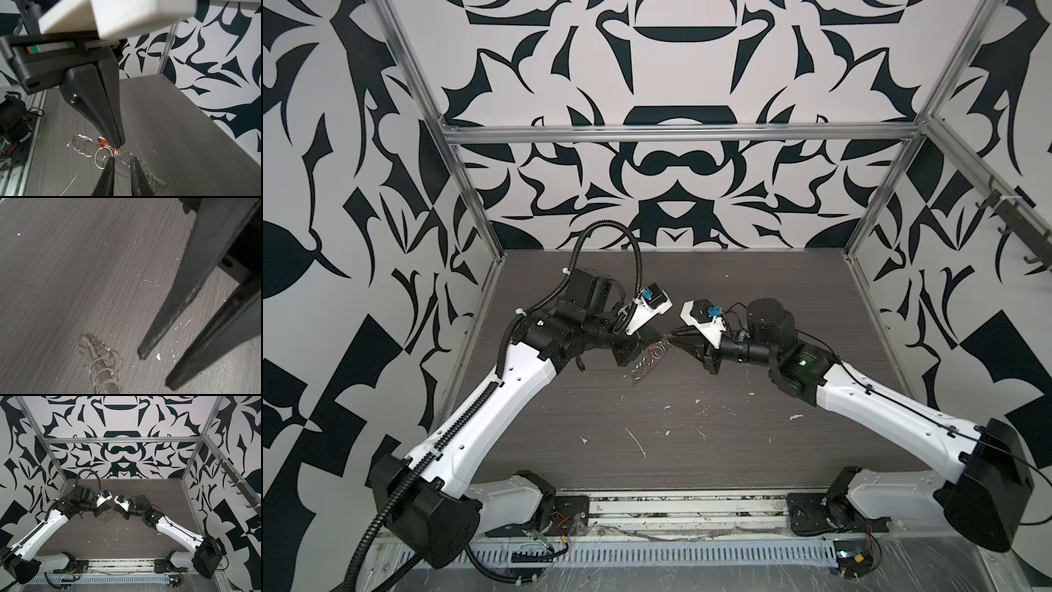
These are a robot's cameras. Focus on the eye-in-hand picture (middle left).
(1) Range to the surface at (154, 246)?
(1) 11.8 inches
(2) 18.7 inches
Solution: 2
(2) Estimate the distance from the camera to the surface at (5, 272).
(1) 17.0 inches
(2) 30.6 inches
(3) 9.4 inches
(4) 5.2 inches
Solution: 1
(3) Depth-wise, how much farther is the surface at (64, 265) than the surface at (194, 373)?
(1) 30.0 inches
(2) 63.2 inches
(3) 14.2 inches
Solution: 3
(4) Checking: how far is the surface at (62, 360) from the surface at (98, 246)?
(1) 22.0 inches
(2) 48.3 inches
(3) 10.0 inches
(4) 4.5 inches
Solution: 3
(5) The surface at (127, 250) to the surface at (154, 246), how far?
(1) 5.9 inches
(2) 8.8 inches
(3) 3.9 inches
(4) 2.6 inches
Solution: 4
